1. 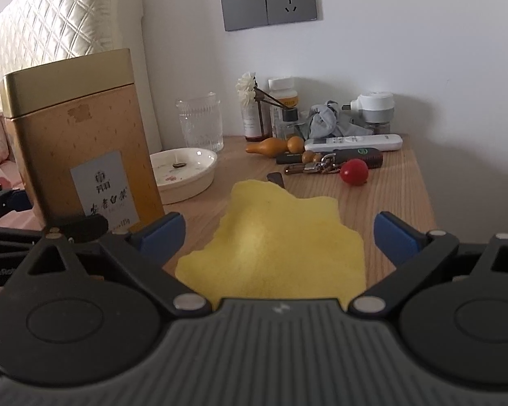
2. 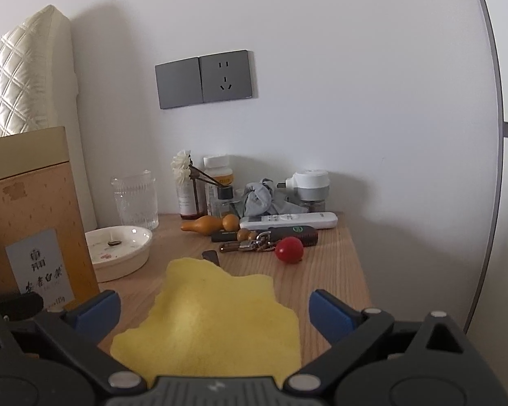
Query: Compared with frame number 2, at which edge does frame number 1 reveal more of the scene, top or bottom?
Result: Bottom.
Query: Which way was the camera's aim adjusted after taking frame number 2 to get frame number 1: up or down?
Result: Down.
